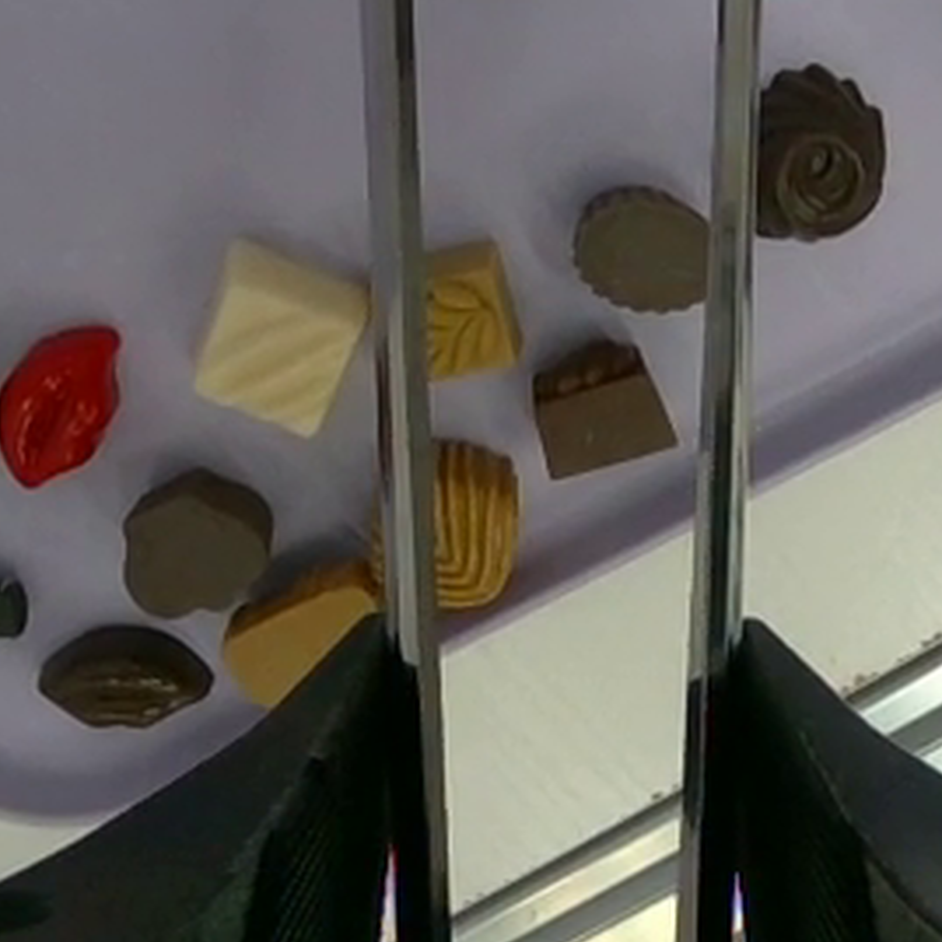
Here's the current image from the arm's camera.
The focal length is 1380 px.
Measured across, the cream square comes to 0.9 inches.
The span of the chocolate near column 817, row 127 from edge to edge is 0.8 inches.
The scene depth at the cream square is 9.1 inches.
